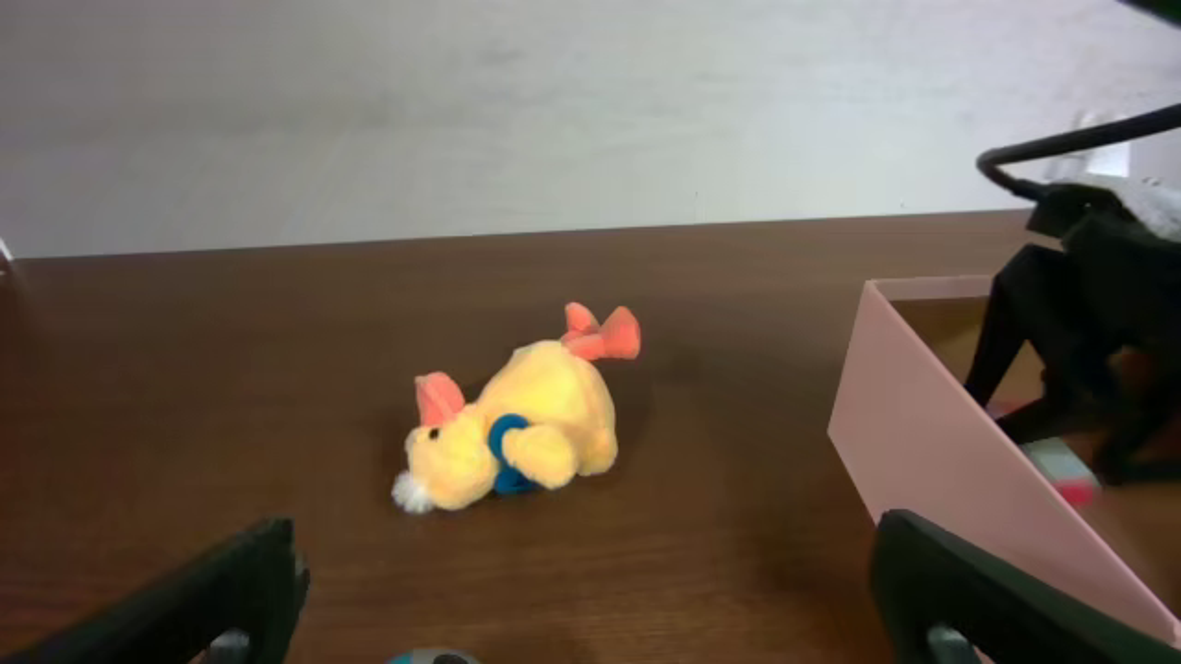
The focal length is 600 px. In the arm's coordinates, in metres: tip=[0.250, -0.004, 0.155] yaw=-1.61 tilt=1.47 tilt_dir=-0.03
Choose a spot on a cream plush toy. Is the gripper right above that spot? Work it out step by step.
Cream plush toy: pixel (510, 443)
Spot straight below the gripper: below the picture
Gap right in the picture ≈ -0.044 m
Gap up in the picture ≈ 0.159 m
Picture right, in the arm's axes = (cos(yaw), sin(yaw)) = (cos(-1.61), sin(-1.61)) = (-0.039, -0.999)
Picture up, in the arm's axes = (-sin(yaw), cos(yaw)) = (0.999, -0.039)
Move = gap right × picture right + gap up × picture up = -0.044 × (-0.039, -0.999) + 0.159 × (0.999, -0.039) = (0.161, 0.038) m
Target = tip + move = (0.250, -0.004) + (0.161, 0.038) = (0.411, 0.034) m
Length of the move = √(0.161² + 0.038²) = 0.165 m
Lined up (within 0.02 m)? 0.165 ≥ 0.02, so no
